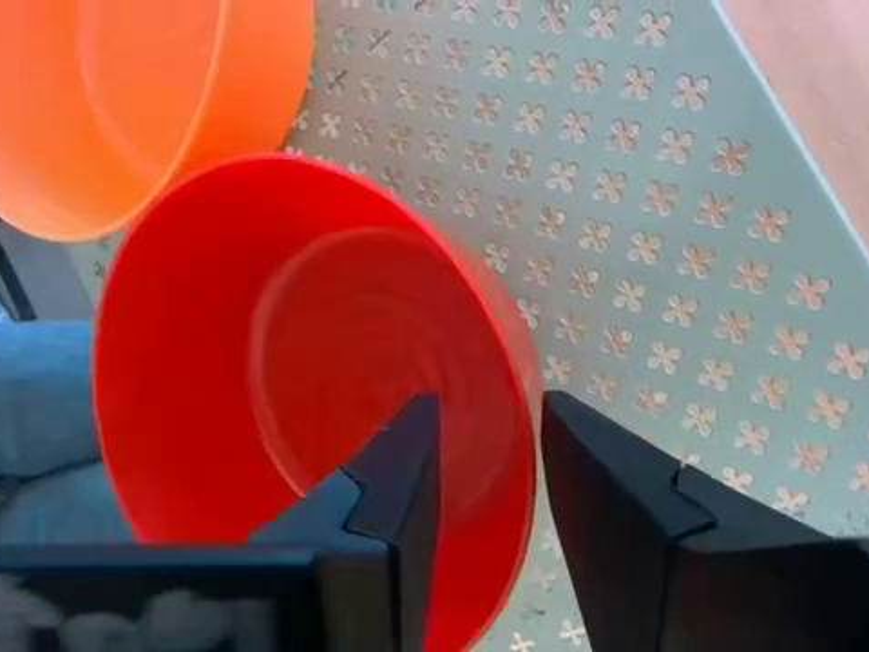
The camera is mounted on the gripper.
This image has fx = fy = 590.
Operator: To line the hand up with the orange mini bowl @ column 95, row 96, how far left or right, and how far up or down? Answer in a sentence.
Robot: It needs 0.130 m left and 0.057 m up.
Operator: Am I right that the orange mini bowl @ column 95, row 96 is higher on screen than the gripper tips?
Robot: Yes.
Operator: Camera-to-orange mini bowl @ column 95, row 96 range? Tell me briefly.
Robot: 0.198 m, roughly.
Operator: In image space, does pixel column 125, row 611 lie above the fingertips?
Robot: No.
